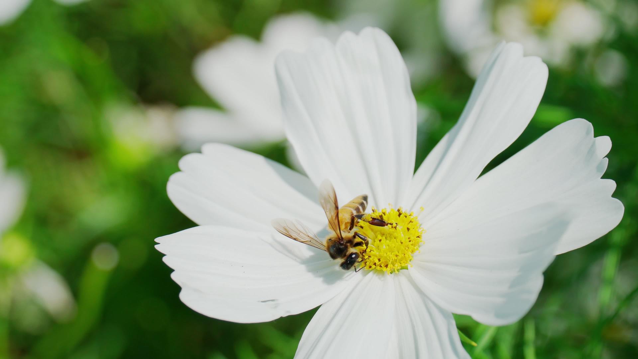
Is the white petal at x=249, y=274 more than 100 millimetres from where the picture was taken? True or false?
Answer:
true
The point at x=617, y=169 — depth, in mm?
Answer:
184
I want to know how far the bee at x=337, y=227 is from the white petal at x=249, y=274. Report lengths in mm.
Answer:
17
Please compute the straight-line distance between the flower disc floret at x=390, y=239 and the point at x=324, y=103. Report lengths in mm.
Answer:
27
